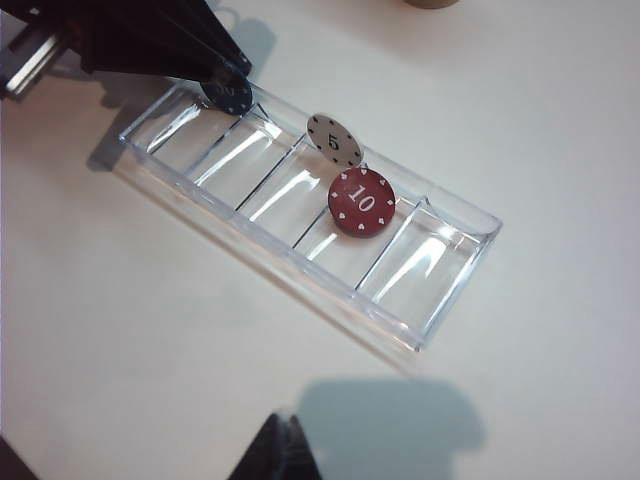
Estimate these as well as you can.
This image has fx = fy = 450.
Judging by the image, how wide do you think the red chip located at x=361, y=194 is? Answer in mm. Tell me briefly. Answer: The red chip located at x=361, y=194 is approximately 38 millimeters in width.
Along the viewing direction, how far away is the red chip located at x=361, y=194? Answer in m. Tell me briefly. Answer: The range from the camera to the red chip located at x=361, y=194 is 0.251 meters.
